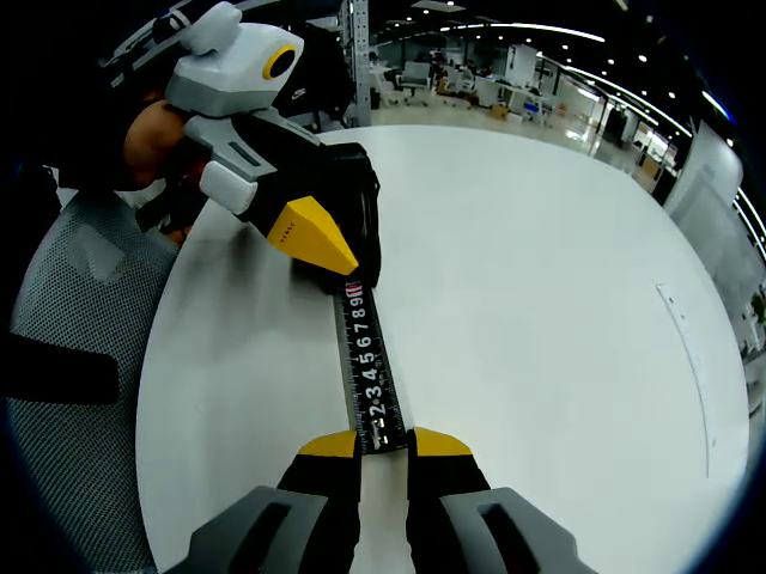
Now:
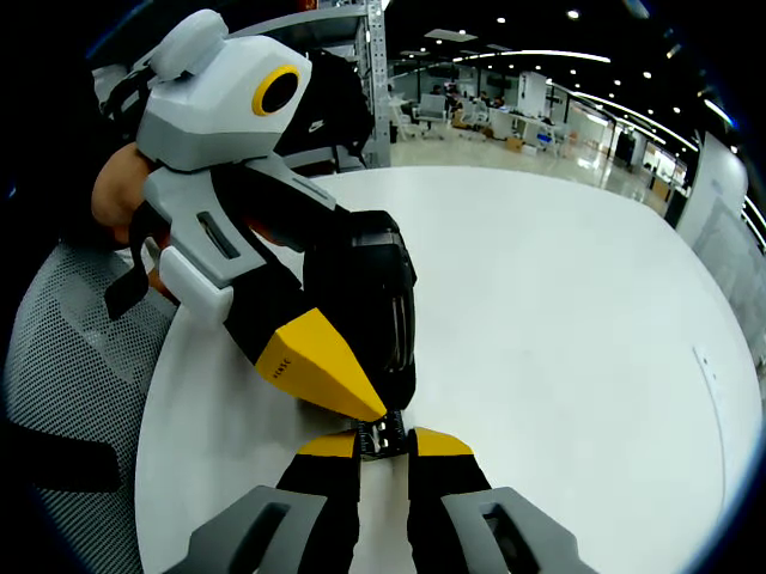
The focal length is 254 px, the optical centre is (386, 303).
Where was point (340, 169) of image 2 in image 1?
[322, 131]
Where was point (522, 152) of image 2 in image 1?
[507, 120]
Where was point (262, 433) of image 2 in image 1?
[260, 320]
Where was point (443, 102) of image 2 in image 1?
[427, 69]
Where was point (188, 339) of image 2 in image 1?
[193, 266]
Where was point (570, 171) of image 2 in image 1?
[557, 140]
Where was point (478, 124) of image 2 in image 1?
[463, 92]
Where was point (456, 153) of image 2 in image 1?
[439, 118]
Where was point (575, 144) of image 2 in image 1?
[564, 115]
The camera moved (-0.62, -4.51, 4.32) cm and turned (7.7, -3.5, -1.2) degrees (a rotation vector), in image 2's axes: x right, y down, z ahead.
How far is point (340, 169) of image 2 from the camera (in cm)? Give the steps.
Same point in image 1: (322, 131)
Lens distortion: too large to triangulate
Estimated depth: about 97.2 cm
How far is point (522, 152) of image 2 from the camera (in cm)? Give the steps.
Same point in image 1: (507, 120)
Lens distortion: too large to triangulate
Estimated depth: about 292.0 cm
